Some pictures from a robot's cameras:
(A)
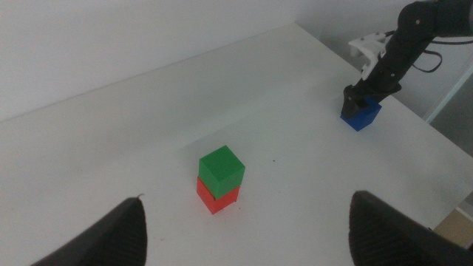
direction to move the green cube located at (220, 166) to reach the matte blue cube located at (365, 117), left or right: right
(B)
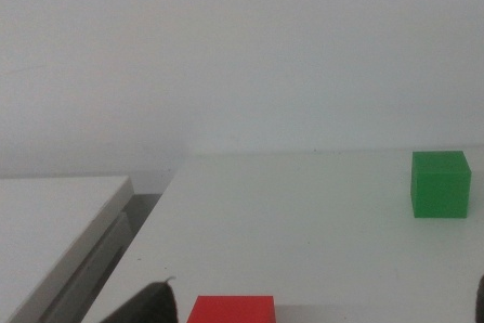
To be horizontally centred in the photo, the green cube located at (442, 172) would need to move left.
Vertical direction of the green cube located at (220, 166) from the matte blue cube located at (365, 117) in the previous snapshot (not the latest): down
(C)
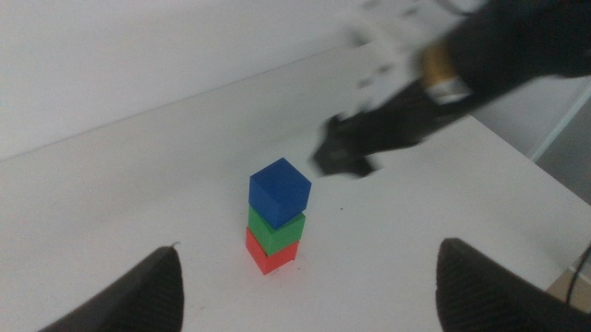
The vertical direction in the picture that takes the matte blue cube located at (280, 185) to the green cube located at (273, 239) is down.
